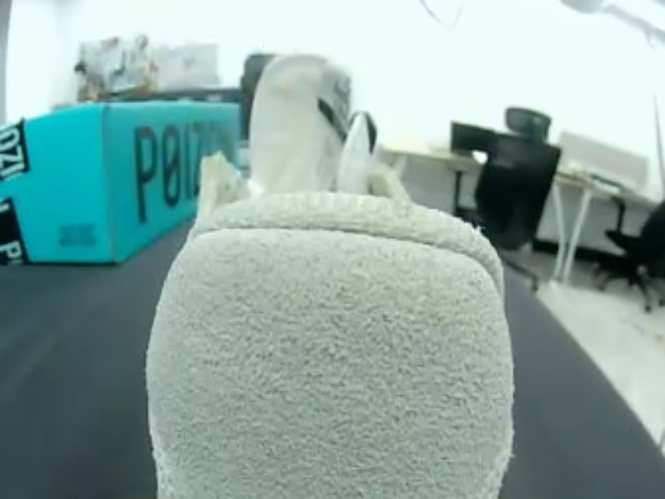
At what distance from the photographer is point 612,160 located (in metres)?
3.077

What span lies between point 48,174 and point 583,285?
3.231 meters

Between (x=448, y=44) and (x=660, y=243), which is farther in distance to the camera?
(x=448, y=44)

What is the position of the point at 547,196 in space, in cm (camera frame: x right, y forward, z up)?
(121.2, 215.9, 35.7)

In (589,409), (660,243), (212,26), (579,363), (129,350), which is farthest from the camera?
(212,26)

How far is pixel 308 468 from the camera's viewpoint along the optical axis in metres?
0.054

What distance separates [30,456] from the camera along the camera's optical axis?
0.137 m

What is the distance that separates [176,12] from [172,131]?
3121mm

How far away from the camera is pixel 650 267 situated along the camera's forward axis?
2558 mm

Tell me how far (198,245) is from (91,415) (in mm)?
165

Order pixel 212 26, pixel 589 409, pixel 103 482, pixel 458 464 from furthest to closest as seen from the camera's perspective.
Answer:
pixel 212 26 → pixel 589 409 → pixel 103 482 → pixel 458 464

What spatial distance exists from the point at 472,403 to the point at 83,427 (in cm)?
18.6

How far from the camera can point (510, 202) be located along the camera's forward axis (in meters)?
2.175

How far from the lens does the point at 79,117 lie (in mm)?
323

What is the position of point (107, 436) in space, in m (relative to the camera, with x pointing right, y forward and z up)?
(-0.105, 0.158, -0.081)

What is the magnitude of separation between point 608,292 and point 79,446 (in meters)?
3.341

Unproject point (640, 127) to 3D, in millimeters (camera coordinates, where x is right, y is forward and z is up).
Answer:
(2746, 2948, 1301)

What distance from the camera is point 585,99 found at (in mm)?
2929

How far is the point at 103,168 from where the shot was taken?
1.114ft

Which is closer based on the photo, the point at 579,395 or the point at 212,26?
the point at 579,395

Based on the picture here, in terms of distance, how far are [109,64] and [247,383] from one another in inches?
148.00

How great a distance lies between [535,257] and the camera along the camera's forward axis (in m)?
3.135

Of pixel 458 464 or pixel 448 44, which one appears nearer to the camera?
pixel 458 464
